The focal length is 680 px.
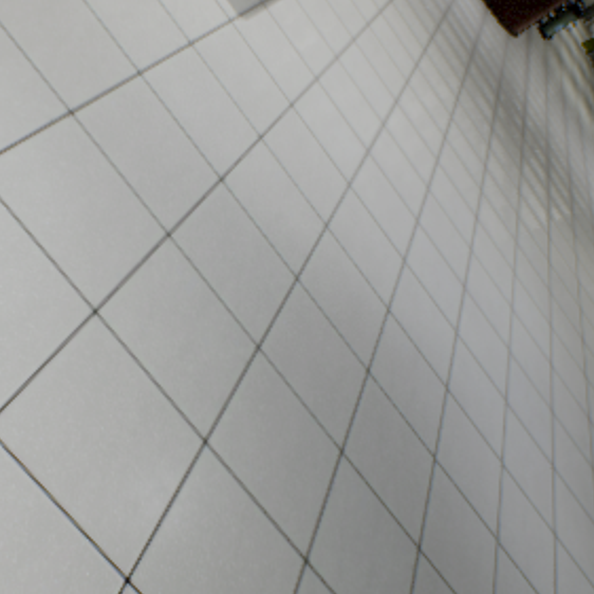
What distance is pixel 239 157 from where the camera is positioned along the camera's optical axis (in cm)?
283

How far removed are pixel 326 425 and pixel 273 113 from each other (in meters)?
1.56

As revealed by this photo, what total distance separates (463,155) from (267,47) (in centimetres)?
251

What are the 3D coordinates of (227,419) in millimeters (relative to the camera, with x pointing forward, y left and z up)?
(2073, 227, -379)

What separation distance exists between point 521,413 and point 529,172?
12.3 ft

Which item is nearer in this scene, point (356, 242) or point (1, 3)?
point (1, 3)

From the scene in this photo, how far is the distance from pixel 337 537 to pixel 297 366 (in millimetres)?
603

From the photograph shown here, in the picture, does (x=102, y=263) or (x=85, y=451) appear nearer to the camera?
(x=85, y=451)

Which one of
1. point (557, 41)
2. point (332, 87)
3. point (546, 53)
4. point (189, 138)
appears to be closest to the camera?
point (189, 138)

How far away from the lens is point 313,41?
13.5 feet

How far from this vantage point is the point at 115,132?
2.23 m

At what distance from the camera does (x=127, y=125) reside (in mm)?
2298

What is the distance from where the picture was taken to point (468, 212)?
5.05 metres

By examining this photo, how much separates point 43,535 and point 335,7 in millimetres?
4185

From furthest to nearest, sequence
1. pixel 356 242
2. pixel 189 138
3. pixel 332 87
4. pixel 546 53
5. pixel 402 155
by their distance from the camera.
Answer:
pixel 546 53, pixel 402 155, pixel 332 87, pixel 356 242, pixel 189 138

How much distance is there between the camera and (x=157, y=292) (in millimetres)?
2056

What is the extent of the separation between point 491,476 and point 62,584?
8.19 ft

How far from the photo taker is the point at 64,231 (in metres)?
1.84

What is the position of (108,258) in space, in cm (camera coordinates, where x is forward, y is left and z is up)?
(194, 57, 11)

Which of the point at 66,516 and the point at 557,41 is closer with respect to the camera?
the point at 66,516

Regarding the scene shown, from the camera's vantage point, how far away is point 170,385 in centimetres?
193

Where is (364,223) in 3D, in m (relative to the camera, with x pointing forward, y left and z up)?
(3.56, -0.30, 0.37)

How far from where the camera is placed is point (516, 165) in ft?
22.8
